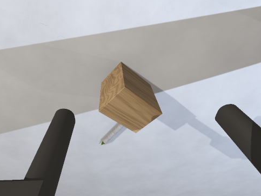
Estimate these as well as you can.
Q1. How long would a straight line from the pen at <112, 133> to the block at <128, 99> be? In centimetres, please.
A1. 14.6 cm

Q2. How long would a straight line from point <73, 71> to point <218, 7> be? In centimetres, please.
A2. 20.7 cm

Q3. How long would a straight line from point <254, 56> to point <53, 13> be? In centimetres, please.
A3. 28.8 cm

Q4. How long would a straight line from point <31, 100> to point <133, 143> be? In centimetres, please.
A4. 22.1 cm

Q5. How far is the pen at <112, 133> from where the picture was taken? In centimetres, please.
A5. 29.3 cm

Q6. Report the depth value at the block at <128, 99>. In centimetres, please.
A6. 16.9 cm

